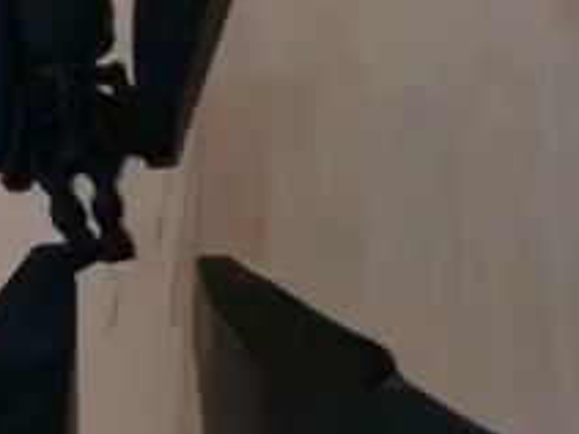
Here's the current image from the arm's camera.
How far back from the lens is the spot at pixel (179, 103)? approximately 10.0 cm
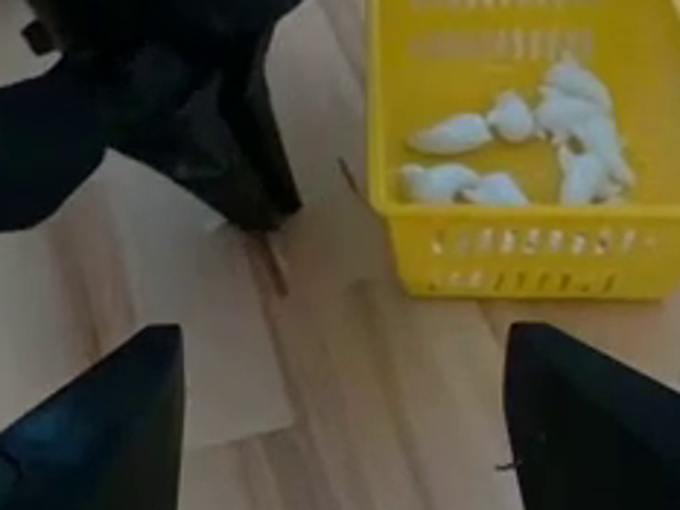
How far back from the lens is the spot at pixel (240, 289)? approximately 33.5 cm
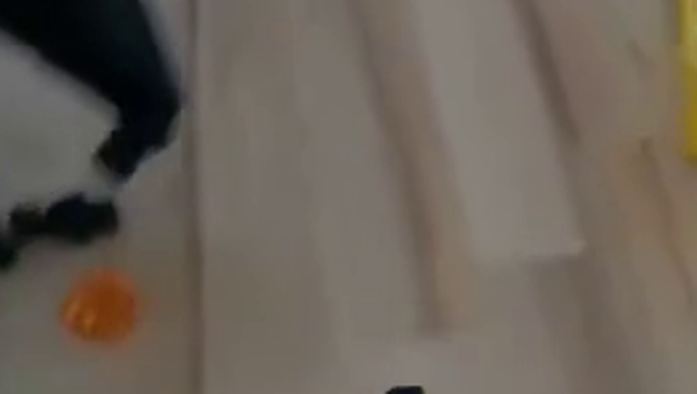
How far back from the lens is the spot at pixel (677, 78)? approximately 35.2 cm
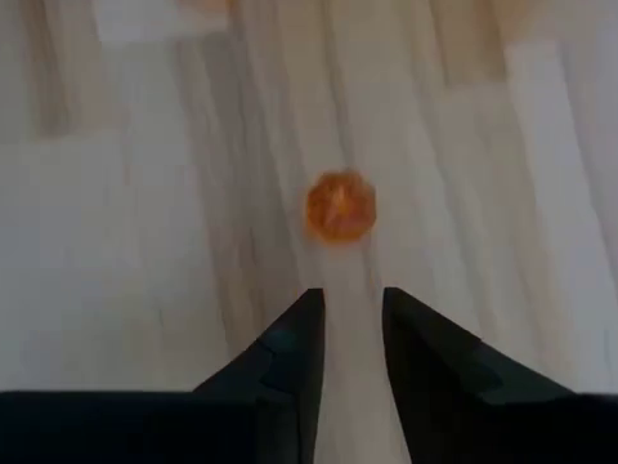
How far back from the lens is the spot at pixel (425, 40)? approximately 14.7 cm
